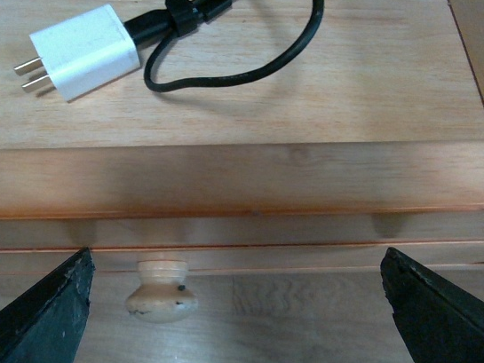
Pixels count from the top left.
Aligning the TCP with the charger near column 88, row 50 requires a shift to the left.
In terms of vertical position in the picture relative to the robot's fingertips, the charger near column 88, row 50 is further up.
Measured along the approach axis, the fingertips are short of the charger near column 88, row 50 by 4 inches.
